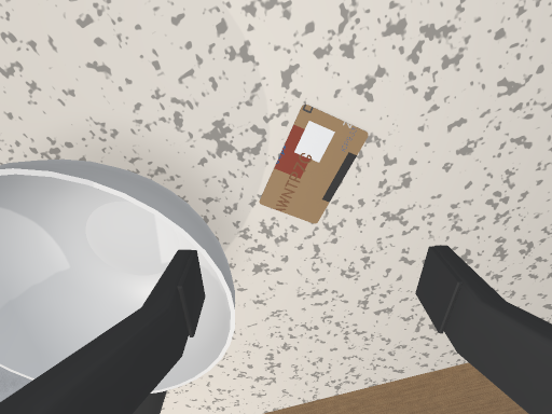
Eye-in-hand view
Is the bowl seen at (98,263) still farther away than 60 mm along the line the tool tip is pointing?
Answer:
yes
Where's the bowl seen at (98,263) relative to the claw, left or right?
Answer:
left
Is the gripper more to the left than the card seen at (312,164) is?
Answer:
yes
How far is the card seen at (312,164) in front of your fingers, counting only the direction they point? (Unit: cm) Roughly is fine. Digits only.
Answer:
14
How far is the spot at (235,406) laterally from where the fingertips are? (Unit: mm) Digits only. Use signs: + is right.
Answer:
-66
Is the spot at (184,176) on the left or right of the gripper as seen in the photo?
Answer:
left
